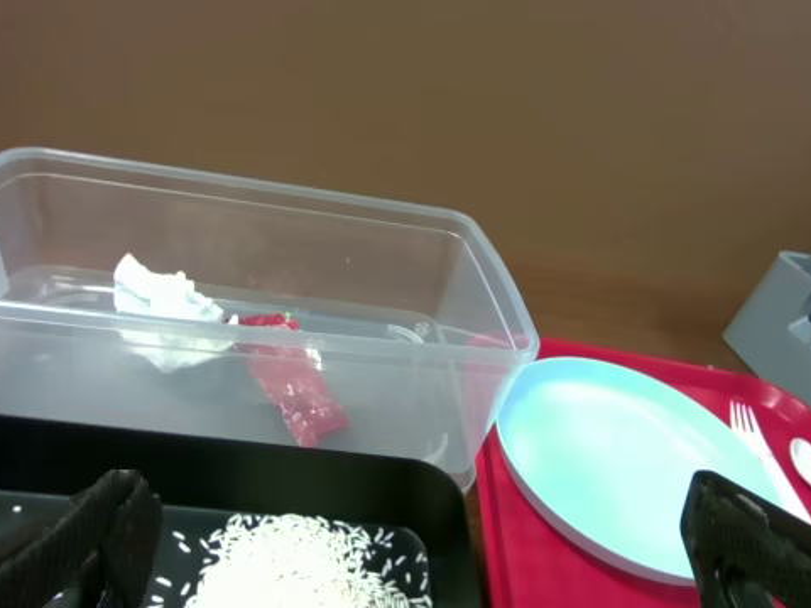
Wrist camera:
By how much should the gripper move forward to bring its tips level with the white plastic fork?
around 28.2 centimeters
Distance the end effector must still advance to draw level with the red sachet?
around 13.9 centimeters
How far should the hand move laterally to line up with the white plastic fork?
right by 25.6 centimeters
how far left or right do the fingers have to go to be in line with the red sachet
left by 6.3 centimeters
